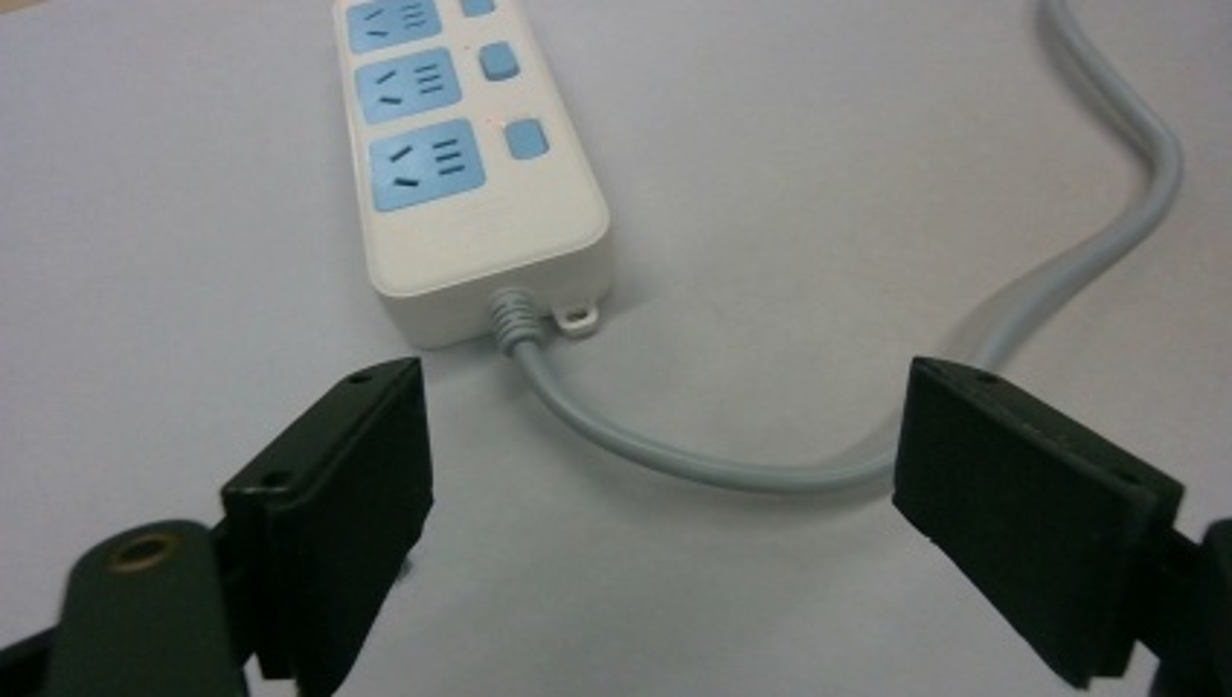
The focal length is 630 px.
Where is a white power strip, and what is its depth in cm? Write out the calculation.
Position in the image: (480, 198)
Opposite edges: (355, 180), (583, 151)
Size in the image = sqrt((583 - 355)^2 + (180 - 151)^2) = 230 px
Actual size: about 7.1 cm
Distance = focal length * actual size / size in the image = 630 * 7.1 / 230 = 19.4 cm
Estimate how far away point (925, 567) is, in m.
0.16
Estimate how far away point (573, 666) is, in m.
0.15
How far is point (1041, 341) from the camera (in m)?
0.19
